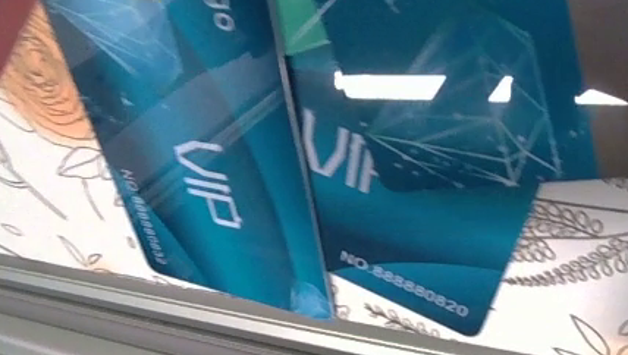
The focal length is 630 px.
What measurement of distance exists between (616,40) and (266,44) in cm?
5.5

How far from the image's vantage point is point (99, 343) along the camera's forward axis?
203 millimetres

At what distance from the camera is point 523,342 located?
0.112m

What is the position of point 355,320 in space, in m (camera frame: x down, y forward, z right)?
(0.031, 0.134, 0.009)

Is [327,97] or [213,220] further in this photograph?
[213,220]

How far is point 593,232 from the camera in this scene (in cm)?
9.3

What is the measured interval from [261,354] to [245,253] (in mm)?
36

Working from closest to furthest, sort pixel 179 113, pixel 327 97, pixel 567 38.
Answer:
pixel 567 38, pixel 327 97, pixel 179 113

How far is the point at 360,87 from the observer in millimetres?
102

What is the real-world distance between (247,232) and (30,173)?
6.7 cm

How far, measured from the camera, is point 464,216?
0.104 m

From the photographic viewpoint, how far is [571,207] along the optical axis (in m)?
0.093

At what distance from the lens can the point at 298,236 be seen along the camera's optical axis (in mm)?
128

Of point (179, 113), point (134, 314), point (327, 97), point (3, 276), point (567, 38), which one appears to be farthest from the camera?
point (3, 276)

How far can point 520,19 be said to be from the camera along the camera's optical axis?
83 mm

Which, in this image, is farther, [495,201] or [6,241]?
[6,241]

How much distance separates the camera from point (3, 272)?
0.210m

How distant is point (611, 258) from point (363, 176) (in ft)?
0.143

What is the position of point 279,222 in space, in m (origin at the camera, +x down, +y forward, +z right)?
(0.009, 0.129, -0.007)

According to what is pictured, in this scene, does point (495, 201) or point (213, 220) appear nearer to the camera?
point (495, 201)

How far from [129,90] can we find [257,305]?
0.055 m

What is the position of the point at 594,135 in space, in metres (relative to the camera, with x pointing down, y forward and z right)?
(-0.006, 0.085, 0.040)
